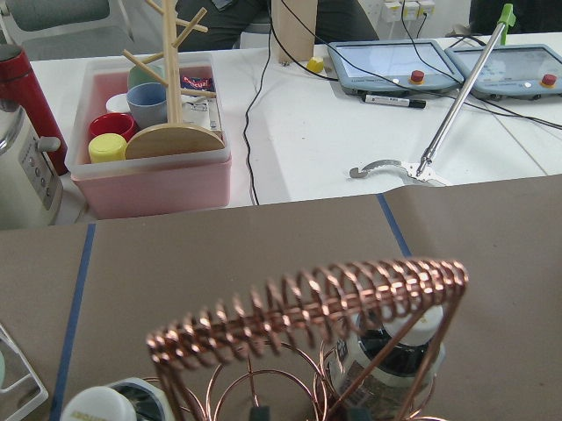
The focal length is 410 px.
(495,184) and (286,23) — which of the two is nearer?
(495,184)

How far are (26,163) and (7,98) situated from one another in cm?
12.9

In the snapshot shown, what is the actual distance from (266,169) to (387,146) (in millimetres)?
259

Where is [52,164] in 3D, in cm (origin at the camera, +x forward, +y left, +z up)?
(72.5, 40.7, 8.6)

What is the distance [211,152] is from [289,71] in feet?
1.691

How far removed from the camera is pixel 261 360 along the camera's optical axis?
1.391 feet

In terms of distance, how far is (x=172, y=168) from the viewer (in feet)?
2.022

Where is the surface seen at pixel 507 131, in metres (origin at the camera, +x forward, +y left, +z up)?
(0.888, -0.491, 0.178)

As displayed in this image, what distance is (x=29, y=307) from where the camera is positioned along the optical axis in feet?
1.501

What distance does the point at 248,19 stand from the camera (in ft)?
4.096

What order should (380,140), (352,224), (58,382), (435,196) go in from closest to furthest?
(58,382)
(352,224)
(435,196)
(380,140)

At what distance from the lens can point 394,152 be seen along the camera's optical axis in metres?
0.828

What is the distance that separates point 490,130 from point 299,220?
0.574 meters

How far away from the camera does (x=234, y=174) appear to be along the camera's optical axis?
0.771m

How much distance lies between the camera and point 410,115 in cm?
91.7

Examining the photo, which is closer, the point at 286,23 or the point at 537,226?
the point at 537,226

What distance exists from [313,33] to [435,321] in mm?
934

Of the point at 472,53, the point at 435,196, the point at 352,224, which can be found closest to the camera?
the point at 352,224

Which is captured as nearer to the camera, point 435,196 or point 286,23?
point 435,196

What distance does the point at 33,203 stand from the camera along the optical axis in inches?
23.47

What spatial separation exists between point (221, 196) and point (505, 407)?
0.482m

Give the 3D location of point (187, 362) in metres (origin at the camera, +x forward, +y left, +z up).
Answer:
(0.113, 0.026, -0.042)

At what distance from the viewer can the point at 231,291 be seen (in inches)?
18.85
